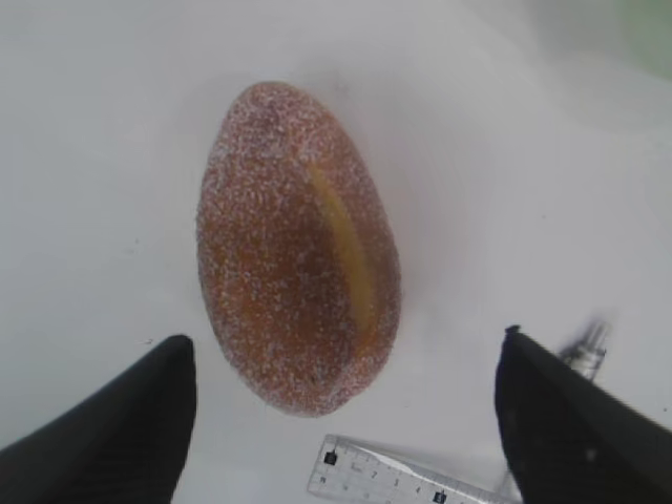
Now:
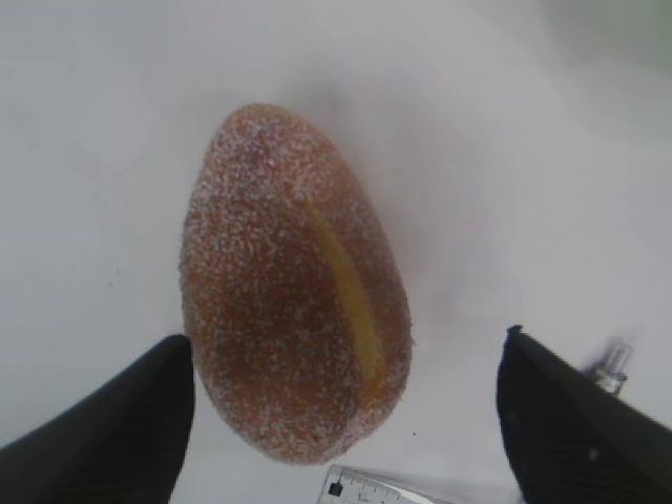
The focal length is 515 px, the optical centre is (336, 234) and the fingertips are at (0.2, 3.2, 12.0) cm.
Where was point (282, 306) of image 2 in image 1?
[286, 250]
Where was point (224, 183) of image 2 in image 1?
[238, 143]
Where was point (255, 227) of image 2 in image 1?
[265, 180]
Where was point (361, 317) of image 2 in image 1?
[356, 266]
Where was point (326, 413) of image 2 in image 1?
[322, 354]
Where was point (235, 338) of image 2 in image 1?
[244, 279]
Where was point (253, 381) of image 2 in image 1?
[258, 319]
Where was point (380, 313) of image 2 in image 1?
[373, 262]
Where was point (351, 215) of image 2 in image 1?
[349, 174]
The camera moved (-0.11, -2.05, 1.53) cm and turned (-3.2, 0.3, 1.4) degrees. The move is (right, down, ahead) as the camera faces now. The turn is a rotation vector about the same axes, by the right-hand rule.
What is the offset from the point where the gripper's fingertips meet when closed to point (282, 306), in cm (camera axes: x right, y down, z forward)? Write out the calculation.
Same point in image 1: (286, 250)
Lens distortion: small
With the camera's turn undone = (286, 250) rotated by (3.2, -0.3, -1.4) degrees = (283, 222)
Disparity in y = 222 - 306 = -84 px
Pixels from centre = 222 - 234 = -12 px
Depth = (focal length × move down - pixels from centre × move ahead) / disparity = (515 × (-2.05) - (-12) × 1.53) / (-84) = (-1055.75 - (-18.36)) / (-84) = -1037.39 / (-84) = 12.3 cm
Right of the camera = (x - centre x) × depth / focal length = (282 - 336) × 12.3 / 515 = -1.3 cm
Down from the camera = (y - centre y) × depth / focal length = (306 - 234) × 12.3 / 515 = 1.7 cm
From the fingertips = (right, down, depth) - fingertips = (-1.3, 1.7, 12.3) - (0.2, 3.2, 12.0) = (-1.5, -1.5, 0.3) cm
Between the fingers? maybe
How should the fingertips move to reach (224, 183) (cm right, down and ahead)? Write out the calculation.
Same point in image 1: (238, 143)
Lens distortion: small
With the camera's turn undone = (238, 143) rotated by (3.2, -0.3, -1.4) degrees = (231, 115)
Disparity in y = 115 - 183 = -68 px
Pixels from centre = 115 - 234 = -119 px
Depth = (focal length × move down - pixels from centre × move ahead) / disparity = (515 × (-2.05) - (-119) × 1.53) / (-68) = (-1055.75 - (-182.07)) / (-68) = -873.68 / (-68) = 12.8 cm
Right of the camera = (x - centre x) × depth / focal length = (224 - 336) × 12.8 / 515 = -2.8 cm
Down from the camera = (y - centre y) × depth / focal length = (183 - 234) × 12.8 / 515 = -1.3 cm
From the fingertips = (right, down, depth) - fingertips = (-2.8, -1.3, 12.8) - (0.2, 3.2, 12.0) = (-3.0, -4.5, 0.8) cm
Between the fingers? no
